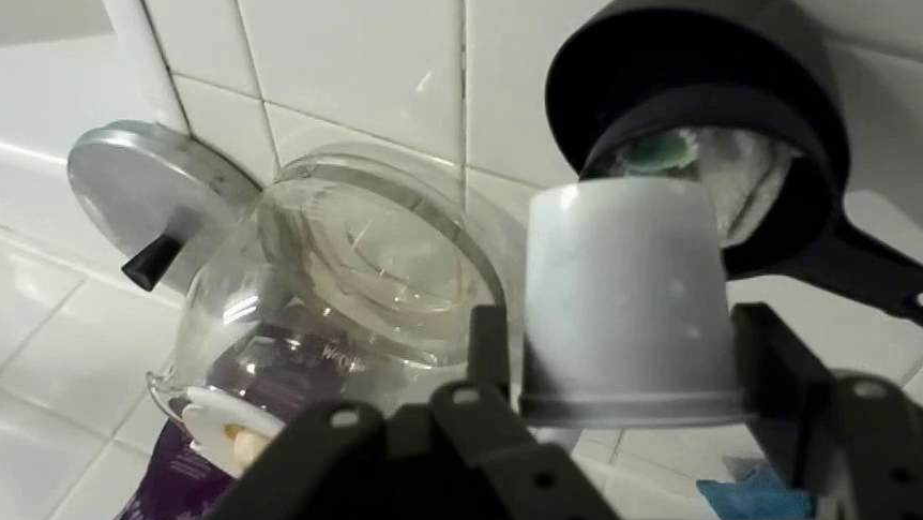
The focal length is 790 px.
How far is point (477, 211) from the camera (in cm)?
40.2
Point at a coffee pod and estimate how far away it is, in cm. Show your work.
Position in the image: (629, 280)
Opposite edges: (629, 176), (634, 427)
Span in pixels = sqrt((634 - 629)^2 + (427 - 176)^2) = 251 px
True span: about 5.2 cm
Depth = focal length * true span / span in pixels = 790 * 5.2 / 251 = 16.4 cm
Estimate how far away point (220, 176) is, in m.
0.453
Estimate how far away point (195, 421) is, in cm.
36.6
